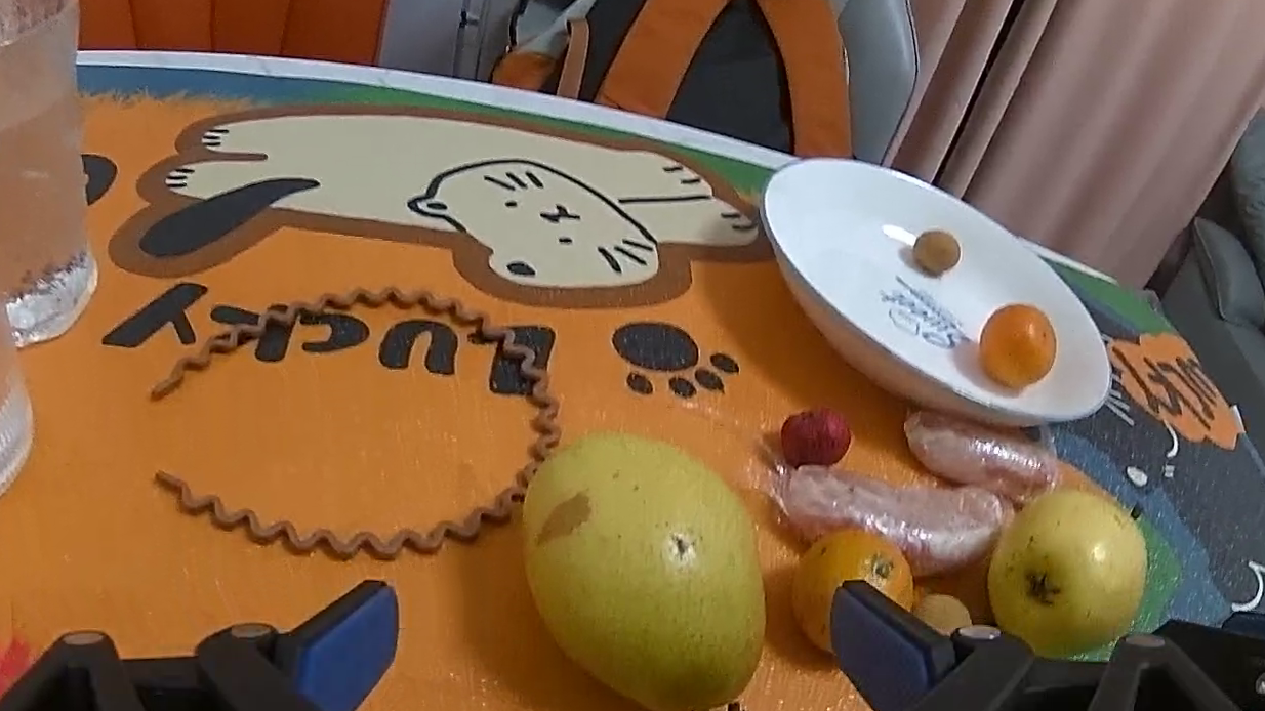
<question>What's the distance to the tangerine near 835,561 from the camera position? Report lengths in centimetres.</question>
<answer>22.3 cm</answer>
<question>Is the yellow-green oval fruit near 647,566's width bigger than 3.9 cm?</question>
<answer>Yes</answer>
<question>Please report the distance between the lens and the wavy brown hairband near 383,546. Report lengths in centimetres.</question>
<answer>22.1 cm</answer>
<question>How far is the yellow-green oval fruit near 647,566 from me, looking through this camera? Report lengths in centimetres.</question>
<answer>17.9 cm</answer>
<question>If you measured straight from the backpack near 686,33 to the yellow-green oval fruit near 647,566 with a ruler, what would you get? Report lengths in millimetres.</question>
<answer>644 mm</answer>
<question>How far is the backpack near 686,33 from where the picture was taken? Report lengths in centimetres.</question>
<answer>67.8 cm</answer>
